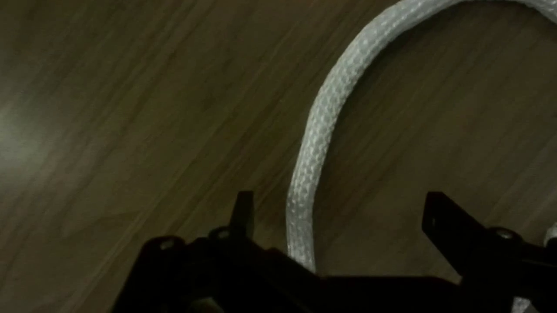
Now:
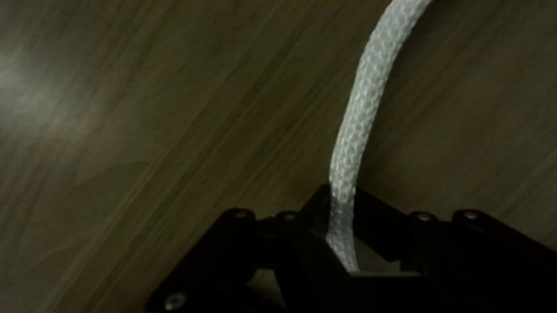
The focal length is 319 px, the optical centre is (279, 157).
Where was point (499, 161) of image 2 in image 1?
[463, 201]
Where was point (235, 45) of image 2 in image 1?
[224, 101]
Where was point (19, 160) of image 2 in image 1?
[2, 215]
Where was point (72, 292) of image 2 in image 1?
out of view
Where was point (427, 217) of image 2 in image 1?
on the gripper
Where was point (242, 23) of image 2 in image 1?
[231, 81]
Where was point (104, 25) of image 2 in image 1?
[98, 83]
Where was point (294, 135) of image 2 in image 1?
[281, 182]
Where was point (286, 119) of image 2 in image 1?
[272, 167]
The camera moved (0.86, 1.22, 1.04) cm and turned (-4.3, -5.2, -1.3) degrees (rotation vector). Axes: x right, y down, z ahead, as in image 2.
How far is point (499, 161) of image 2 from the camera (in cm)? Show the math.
Match in image 1: (463, 201)
Lens distortion: small
With the camera's turn undone = (463, 201) rotated by (4.3, 5.2, 1.3) degrees = (501, 183)
Disparity in y = 183 − 161 = 22 px
Pixels from centre = 183 − 157 = 26 px
Depth = (focal length × move down − pixels from centre × move ahead) ÷ disparity = (319 × 1.22 − 26 × 1.04) ÷ 22 = (389.18 − 27.04) ÷ 22 = 362.14 ÷ 22 = 16.5 cm
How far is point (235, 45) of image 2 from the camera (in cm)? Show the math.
Match in image 1: (224, 101)
Lens distortion: small
With the camera's turn undone = (224, 101) rotated by (4.3, 5.2, 1.3) degrees = (254, 76)
Disparity in y = 76 − 45 = 31 px
Pixels from centre = 76 − 157 = -81 px
Depth = (focal length × move down − pixels from centre × move ahead) ÷ disparity = (319 × 1.22 − (-81) × 1.04) ÷ 31 = (389.18 − (-84.24)) ÷ 31 = 473.42 ÷ 31 = 15.3 cm
